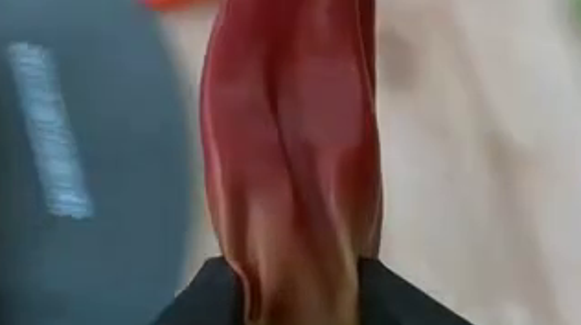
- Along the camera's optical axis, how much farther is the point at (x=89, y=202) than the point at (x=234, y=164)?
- 6.4 inches
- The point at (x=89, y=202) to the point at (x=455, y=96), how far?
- 6.4 inches
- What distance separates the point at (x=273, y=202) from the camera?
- 3.7 inches
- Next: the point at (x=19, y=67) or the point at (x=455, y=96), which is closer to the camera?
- the point at (x=455, y=96)
